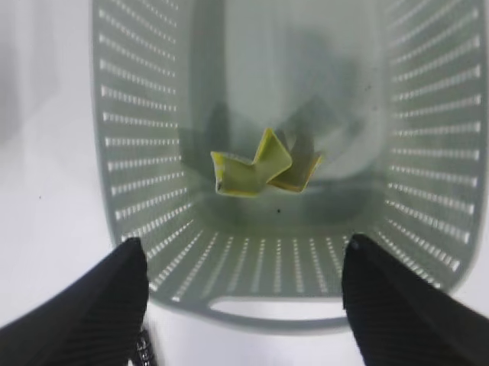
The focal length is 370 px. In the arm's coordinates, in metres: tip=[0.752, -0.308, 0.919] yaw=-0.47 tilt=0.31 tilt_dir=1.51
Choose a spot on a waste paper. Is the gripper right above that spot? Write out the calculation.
Waste paper: pixel (260, 167)
Spot straight below the gripper: (259, 192)
Gap right in the image ≈ 0.001 m
Gap up in the image ≈ 0.014 m
Image right, in the arm's axes = (cos(yaw), sin(yaw)) = (cos(-0.47), sin(-0.47)) = (0.892, -0.453)
Image up, in the arm's axes = (-sin(yaw), cos(yaw)) = (0.453, 0.892)
Move = gap right × image right + gap up × image up = 0.001 × (0.892, -0.453) + 0.014 × (0.453, 0.892) = (0.007, 0.012) m
New position = tip + move = (0.752, -0.308) + (0.007, 0.012) = (0.759, -0.296) m
Distance to move = √(0.007² + 0.012²) = 0.014 m
Lined up (within 0.02 m)? 0.014 < 0.02, so yes
